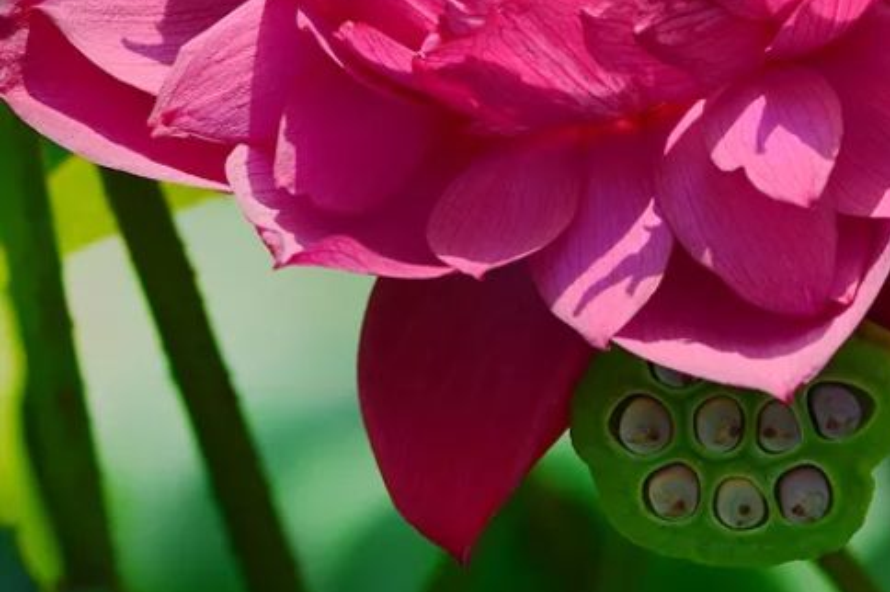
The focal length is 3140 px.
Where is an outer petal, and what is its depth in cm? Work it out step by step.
Pixel: (462, 396)
Endpoints: (440, 543), (488, 278)
Size in the image = √((488 − 440)² + (543 − 278)²) = 269 px
Real size ≈ 5.6 cm
Distance from the camera = focal length × real size / size in the image = 3140 × 5.6 / 269 = 65.4 cm
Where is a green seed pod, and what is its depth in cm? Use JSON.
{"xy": [738, 455], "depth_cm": 64.8}
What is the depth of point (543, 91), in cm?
62.0
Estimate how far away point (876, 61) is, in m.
0.63
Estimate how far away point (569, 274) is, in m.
0.62
